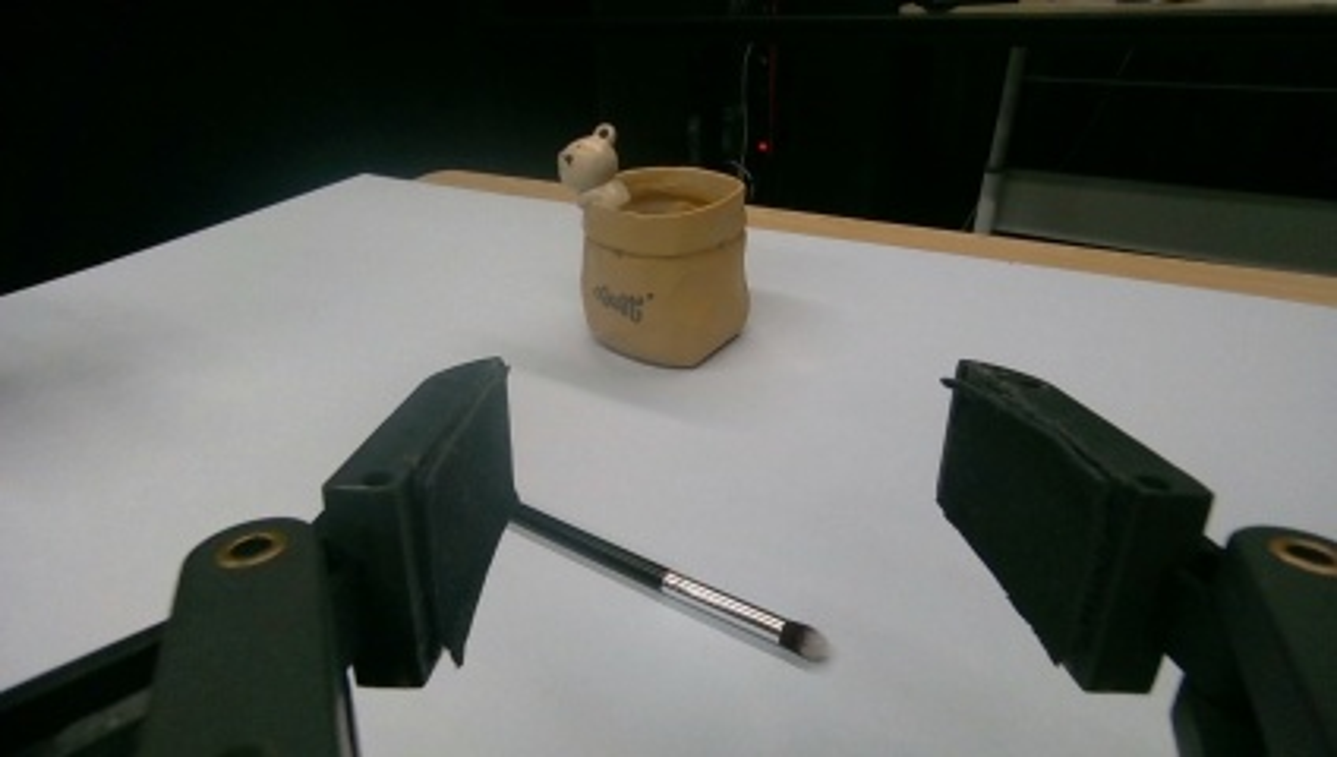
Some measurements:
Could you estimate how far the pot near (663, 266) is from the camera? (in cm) approx. 30 cm
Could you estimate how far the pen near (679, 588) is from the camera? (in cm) approx. 22 cm
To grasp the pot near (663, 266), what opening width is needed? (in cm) approx. 7 cm
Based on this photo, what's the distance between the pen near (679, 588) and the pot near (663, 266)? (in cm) approx. 14 cm
